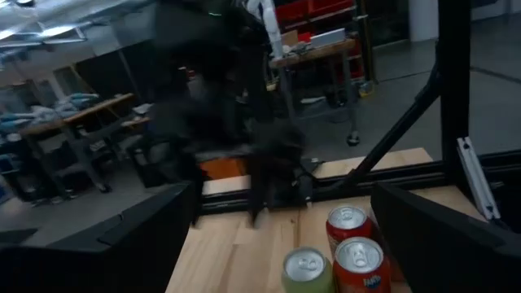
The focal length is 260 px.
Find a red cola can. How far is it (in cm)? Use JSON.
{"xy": [348, 224], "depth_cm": 36.0}
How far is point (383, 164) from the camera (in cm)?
67.3
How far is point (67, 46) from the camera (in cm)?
437.2
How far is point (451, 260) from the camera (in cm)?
6.9
